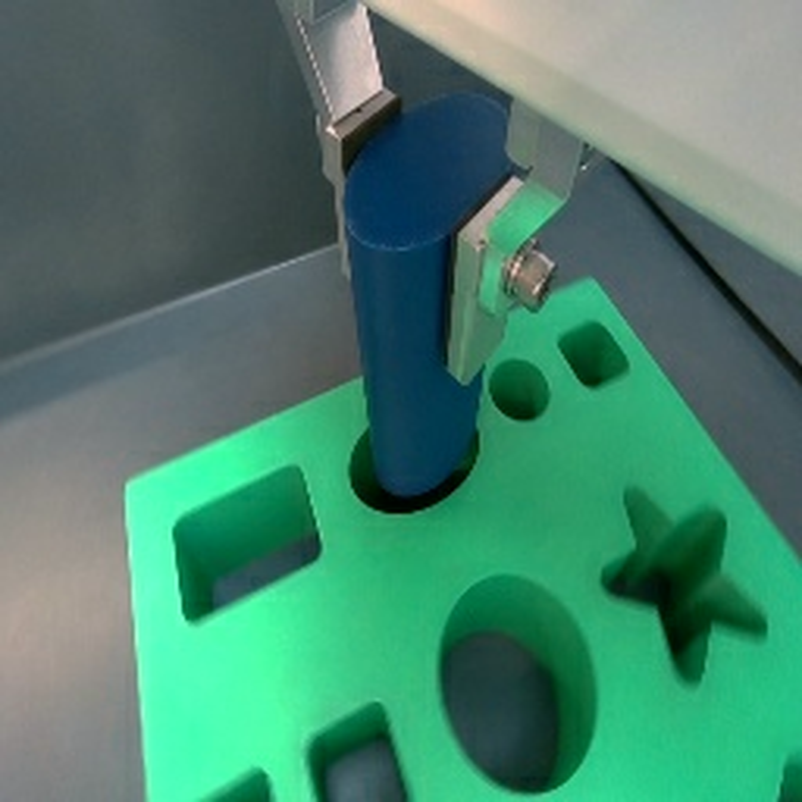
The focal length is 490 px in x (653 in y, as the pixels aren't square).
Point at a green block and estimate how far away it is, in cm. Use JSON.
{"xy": [596, 524], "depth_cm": 18.8}
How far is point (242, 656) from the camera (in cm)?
16.8
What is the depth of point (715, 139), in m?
0.064
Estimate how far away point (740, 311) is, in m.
0.304
